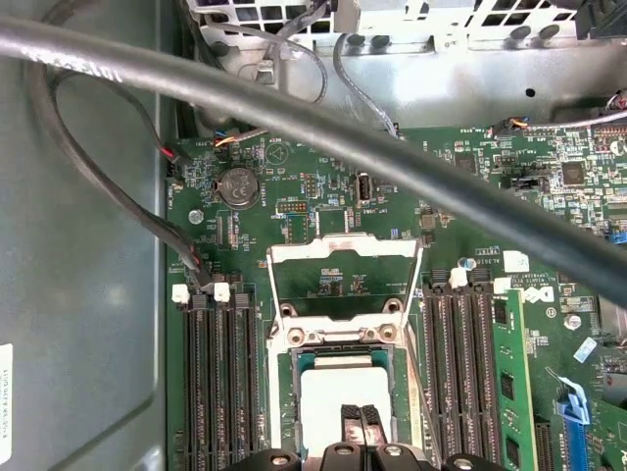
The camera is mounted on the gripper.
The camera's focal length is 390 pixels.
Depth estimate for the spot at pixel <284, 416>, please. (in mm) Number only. 195
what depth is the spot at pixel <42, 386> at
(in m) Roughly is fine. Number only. 0.11
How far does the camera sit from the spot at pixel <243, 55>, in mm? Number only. 235
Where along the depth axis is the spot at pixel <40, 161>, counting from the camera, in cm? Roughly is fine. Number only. 12
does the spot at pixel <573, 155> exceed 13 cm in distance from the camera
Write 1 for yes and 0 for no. 1
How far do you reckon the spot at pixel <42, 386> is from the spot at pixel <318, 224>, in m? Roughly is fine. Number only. 0.13
